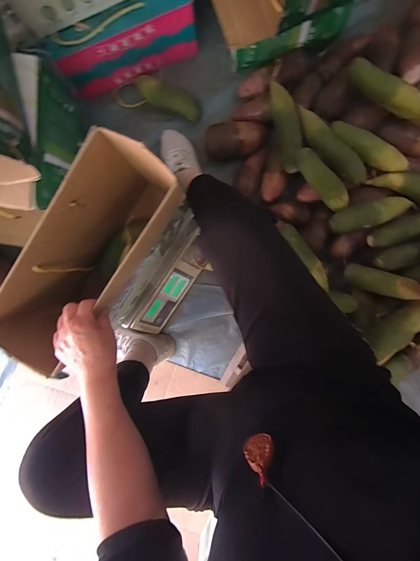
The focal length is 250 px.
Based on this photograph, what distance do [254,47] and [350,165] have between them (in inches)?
14.74

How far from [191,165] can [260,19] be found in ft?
1.074

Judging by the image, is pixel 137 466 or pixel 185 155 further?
pixel 185 155

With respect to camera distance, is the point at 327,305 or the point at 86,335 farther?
the point at 327,305

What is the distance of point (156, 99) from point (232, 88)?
0.220 meters

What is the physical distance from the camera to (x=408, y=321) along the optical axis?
0.563 meters

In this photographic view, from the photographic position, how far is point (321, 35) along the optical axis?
600 millimetres

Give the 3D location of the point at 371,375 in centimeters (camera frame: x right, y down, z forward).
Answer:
(25.5, 15.0, 39.3)

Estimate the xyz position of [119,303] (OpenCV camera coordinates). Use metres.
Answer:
(-0.183, 0.047, 0.506)

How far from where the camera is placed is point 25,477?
1.111ft

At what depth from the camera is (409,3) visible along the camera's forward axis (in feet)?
2.047

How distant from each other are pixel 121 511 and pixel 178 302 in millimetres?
483

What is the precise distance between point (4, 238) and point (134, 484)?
696 millimetres

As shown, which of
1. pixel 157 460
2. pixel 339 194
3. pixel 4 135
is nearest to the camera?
pixel 4 135

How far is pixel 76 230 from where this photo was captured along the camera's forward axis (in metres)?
0.478

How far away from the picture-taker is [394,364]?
2.147 ft

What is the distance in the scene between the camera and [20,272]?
1.292ft

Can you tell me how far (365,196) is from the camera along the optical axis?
24.38 inches

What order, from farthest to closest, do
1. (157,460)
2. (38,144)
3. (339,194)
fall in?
(339,194)
(157,460)
(38,144)

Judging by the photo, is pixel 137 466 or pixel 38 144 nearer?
pixel 137 466

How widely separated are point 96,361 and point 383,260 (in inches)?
25.30

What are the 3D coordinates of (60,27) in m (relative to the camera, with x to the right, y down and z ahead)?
(-0.330, -0.556, 0.547)

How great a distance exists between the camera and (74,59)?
0.593 m
